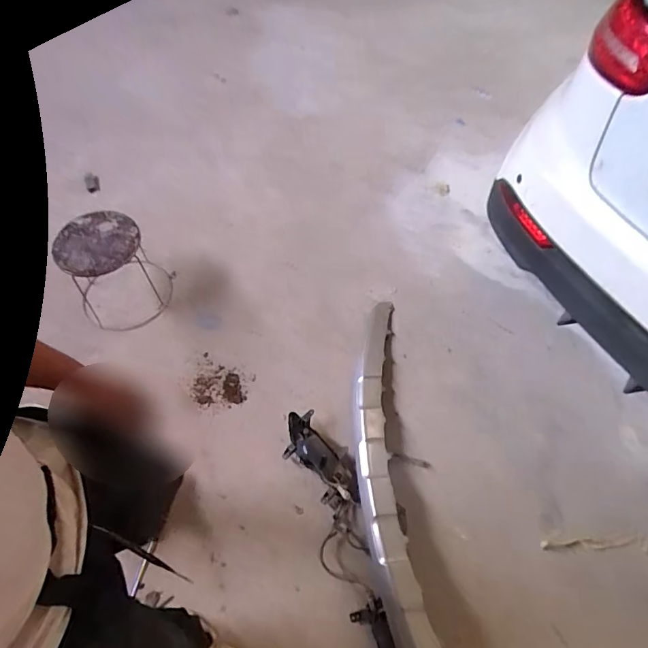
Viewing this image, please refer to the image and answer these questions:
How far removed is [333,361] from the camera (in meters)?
1.725

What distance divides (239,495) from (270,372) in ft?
1.466

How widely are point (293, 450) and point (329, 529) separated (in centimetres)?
26.0

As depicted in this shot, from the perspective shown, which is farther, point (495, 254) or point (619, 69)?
point (495, 254)

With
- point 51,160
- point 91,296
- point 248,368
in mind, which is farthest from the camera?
point 51,160

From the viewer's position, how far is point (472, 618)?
121.5cm

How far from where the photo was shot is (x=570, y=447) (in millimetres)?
1562

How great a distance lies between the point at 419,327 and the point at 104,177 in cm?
167.3

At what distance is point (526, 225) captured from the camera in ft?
4.718

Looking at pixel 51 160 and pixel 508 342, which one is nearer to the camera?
pixel 508 342

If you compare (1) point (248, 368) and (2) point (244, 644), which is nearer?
(2) point (244, 644)

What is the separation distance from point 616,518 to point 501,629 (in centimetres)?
50.0

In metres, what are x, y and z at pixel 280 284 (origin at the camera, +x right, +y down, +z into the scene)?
(-0.179, -0.160, 1.867)

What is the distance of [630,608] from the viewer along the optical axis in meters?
1.217

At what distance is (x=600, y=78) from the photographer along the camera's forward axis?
3.747ft

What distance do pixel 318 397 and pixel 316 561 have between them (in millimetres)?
533

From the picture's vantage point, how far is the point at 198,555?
4.307ft

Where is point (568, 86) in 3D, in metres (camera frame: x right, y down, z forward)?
(0.714, -0.694, 1.334)

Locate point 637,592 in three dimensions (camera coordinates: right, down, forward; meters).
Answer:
(0.853, 0.731, 1.245)

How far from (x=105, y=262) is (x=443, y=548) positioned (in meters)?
1.393

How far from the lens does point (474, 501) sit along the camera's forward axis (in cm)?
141.1

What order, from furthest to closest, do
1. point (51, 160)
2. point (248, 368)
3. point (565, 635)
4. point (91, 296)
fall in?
point (51, 160) → point (91, 296) → point (248, 368) → point (565, 635)

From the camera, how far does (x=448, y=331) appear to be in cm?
183.2
